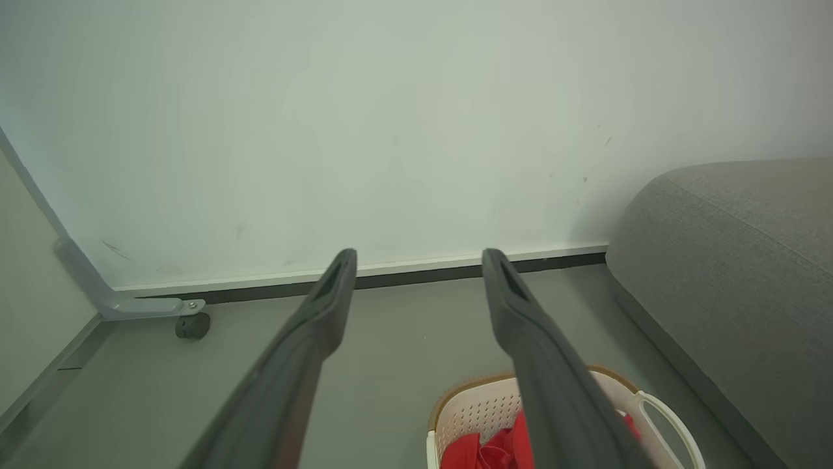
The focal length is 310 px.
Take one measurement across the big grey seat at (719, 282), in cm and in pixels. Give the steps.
Real size: about 42.9 cm
Edges: (719, 163), (719, 421)
Size in pixels = 421 - 163 = 258 px
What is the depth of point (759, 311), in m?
0.390
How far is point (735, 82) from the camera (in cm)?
60.7
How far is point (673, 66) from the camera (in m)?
0.576
